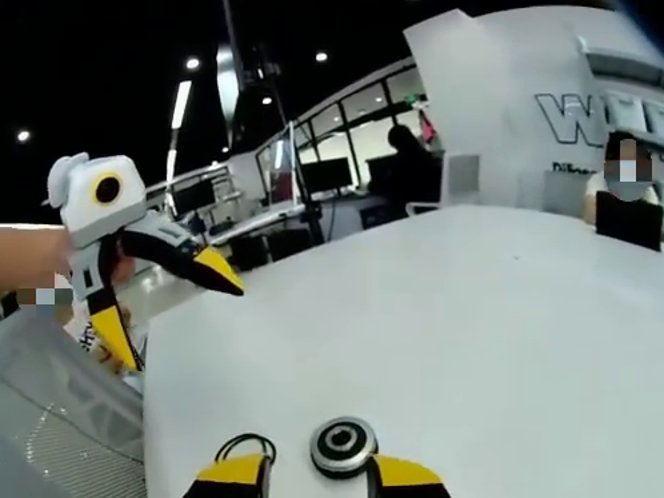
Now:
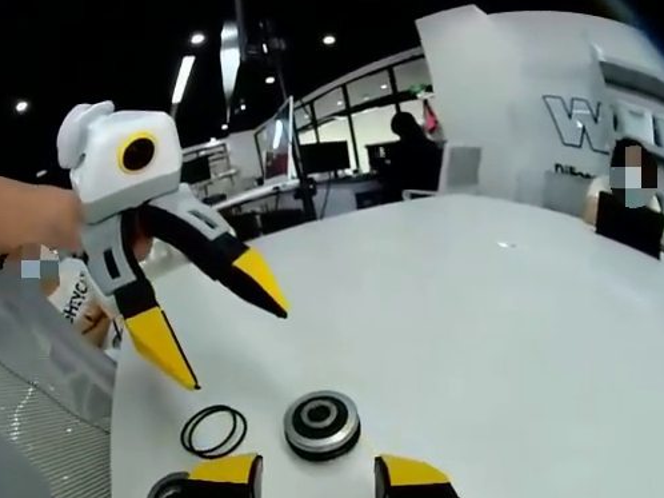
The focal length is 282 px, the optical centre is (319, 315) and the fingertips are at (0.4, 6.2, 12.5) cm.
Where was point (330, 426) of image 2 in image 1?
[351, 449]
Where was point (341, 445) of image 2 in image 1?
[360, 465]
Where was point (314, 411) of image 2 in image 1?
[336, 436]
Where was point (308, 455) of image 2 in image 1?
[331, 474]
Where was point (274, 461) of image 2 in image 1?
[299, 478]
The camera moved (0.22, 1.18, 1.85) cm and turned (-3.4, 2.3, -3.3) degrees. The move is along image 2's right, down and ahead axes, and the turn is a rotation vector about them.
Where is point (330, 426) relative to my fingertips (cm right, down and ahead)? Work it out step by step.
Match in image 1: (351, 449)
Lens distortion: small
Without the rotation = (351, 449) rotated by (3.4, -2.3, 3.3) degrees = (332, 430)
Parallax in y = 430 − 426 = 4 px, too small to triangulate
Depth by eye ≈ 14.0 cm
Right of the camera ≈ 0.6 cm
Down from the camera ≈ 5.8 cm
From the fingertips = (right, down, depth) − fingertips = (0.6, 5.8, 14.0) − (0.4, 6.2, 12.5) = (0.2, -0.4, 1.5) cm
Would closing now pinch that exact spot? maybe
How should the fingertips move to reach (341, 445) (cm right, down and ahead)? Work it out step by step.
Match in image 1: (360, 465)
Lens distortion: too large to triangulate
Depth by eye ≈ 13.3 cm
Right of the camera ≈ 1.1 cm
Down from the camera ≈ 6.6 cm
From the fingertips = (right, down, depth) − fingertips = (1.1, 6.6, 13.3) − (0.4, 6.2, 12.5) = (0.7, 0.4, 0.8) cm
Would closing now pinch that exact spot? maybe
